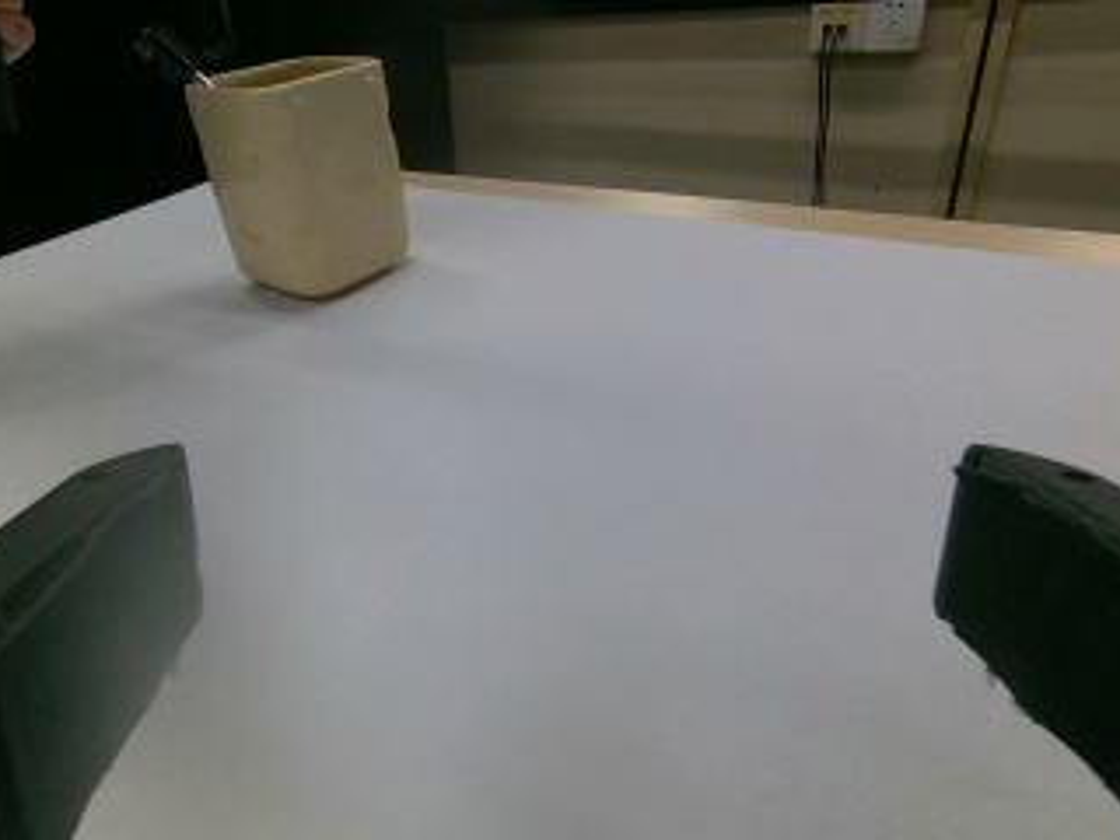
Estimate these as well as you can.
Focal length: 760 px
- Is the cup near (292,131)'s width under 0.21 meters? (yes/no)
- yes
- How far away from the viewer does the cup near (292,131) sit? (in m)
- Close to 0.358 meters.
